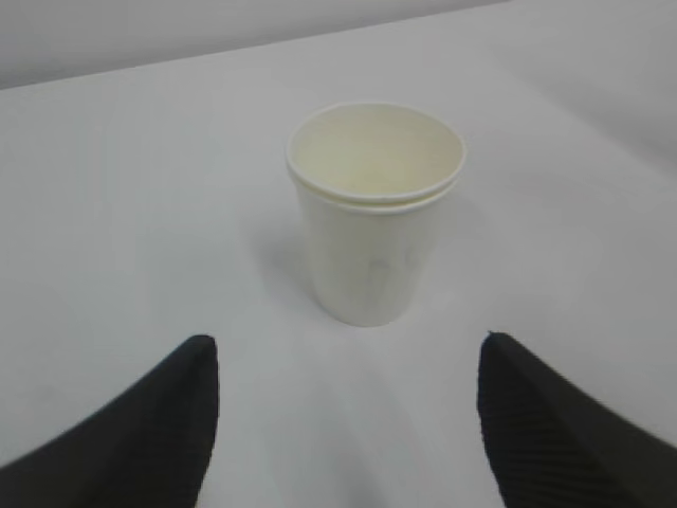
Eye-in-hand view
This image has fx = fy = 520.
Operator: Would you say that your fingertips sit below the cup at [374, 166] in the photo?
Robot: yes
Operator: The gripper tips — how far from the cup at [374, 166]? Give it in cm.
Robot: 13.4
